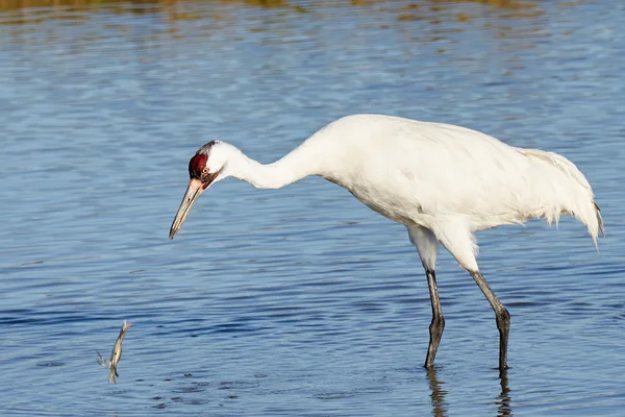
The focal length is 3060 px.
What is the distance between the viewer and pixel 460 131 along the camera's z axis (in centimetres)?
1864

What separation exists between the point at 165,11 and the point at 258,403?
141 feet

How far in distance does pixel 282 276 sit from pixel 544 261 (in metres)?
1.93

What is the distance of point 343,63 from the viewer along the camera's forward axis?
141ft

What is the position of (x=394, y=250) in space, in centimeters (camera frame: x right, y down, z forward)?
(63, 33, 2361)

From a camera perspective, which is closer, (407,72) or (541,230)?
(541,230)

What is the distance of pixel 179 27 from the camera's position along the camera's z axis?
54375 millimetres

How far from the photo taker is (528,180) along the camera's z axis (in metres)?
18.6

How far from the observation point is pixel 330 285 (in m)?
21.8

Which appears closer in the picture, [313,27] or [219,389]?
[219,389]

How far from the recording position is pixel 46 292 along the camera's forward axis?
22.2m

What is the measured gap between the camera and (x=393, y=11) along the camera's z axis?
5584cm

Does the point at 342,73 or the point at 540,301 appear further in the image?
the point at 342,73

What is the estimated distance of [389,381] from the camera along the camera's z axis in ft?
57.9

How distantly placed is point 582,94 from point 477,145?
17128mm

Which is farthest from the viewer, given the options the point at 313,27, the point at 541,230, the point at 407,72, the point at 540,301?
the point at 313,27

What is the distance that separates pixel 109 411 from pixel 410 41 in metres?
30.9

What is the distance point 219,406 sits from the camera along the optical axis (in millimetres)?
16969

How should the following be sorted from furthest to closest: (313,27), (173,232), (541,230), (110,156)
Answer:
1. (313,27)
2. (110,156)
3. (541,230)
4. (173,232)

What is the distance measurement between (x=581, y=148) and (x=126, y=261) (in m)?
6.93

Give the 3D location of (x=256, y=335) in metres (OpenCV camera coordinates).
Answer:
(-0.36, 0.81, 19.72)

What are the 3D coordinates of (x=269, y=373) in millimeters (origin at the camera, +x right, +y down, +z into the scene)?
(-254, 972, 18031)

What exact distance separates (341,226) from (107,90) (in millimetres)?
16399
